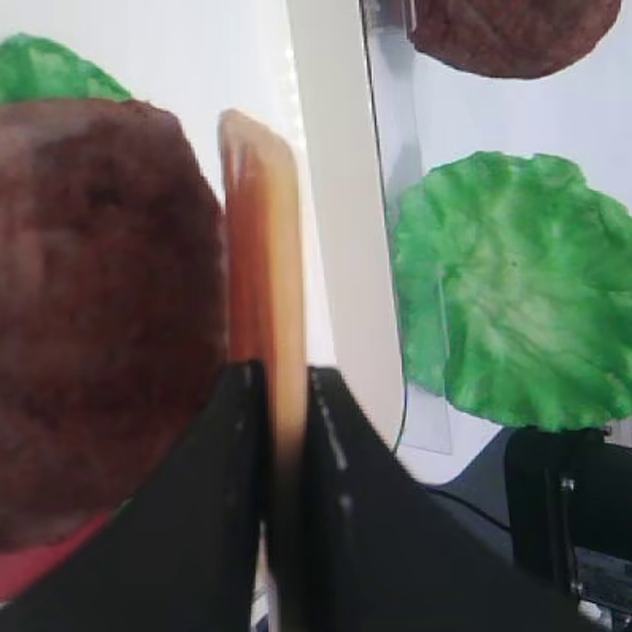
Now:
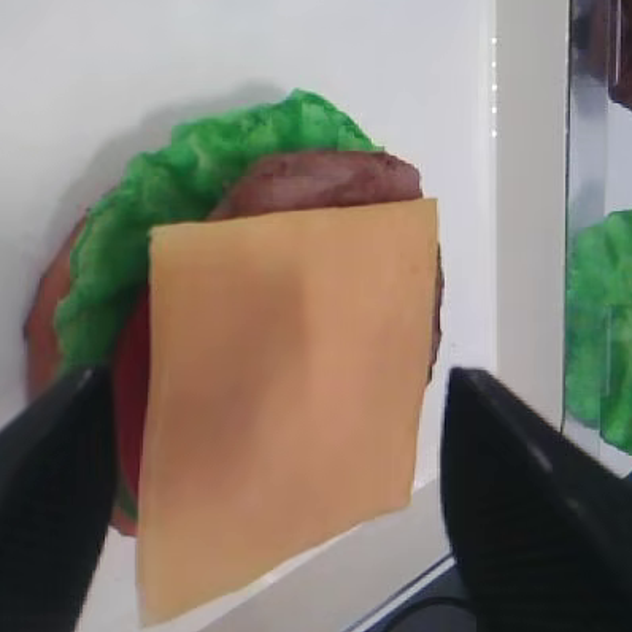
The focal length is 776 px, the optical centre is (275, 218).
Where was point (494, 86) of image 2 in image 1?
[290, 48]
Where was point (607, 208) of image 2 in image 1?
[426, 166]
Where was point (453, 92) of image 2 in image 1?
[243, 48]
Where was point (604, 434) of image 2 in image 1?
[453, 401]
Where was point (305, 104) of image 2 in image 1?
[35, 51]
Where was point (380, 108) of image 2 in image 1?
[156, 66]
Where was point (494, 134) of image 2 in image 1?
[297, 93]
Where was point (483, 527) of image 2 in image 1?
on the gripper
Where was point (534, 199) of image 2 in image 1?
[347, 158]
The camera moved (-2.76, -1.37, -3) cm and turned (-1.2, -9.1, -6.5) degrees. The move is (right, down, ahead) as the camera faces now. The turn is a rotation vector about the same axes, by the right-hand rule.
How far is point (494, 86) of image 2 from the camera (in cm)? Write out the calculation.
Match in image 1: (290, 48)
Lens distortion: small
Corrected for the turn = (290, 48) rotated by (1.2, 9.1, 6.5) degrees = (436, 38)
Disparity in x = 436 - 494 = -58 px
Pixels from centre = 436 - 275 = 161 px
Depth = (focal length · move right - pixels from centre · move ahead) / disparity = (776 · (-2.76) - 161 · (-3)) / (-58) = (-2141.76 - (-483)) / (-58) = -1658.76 / (-58) = 28.6 cm
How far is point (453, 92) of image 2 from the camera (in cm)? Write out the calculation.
Match in image 1: (243, 48)
Lens distortion: small
Corrected for the turn = (243, 48) rotated by (1.2, 9.1, 6.5) degrees = (387, 34)
Disparity in x = 387 - 453 = -66 px
Pixels from centre = 387 - 275 = 112 px
Depth = (focal length · move right - pixels from centre · move ahead) / disparity = (776 · (-2.76) - 112 · (-3)) / (-66) = (-2141.76 - (-336)) / (-66) = -1805.76 / (-66) = 27.4 cm
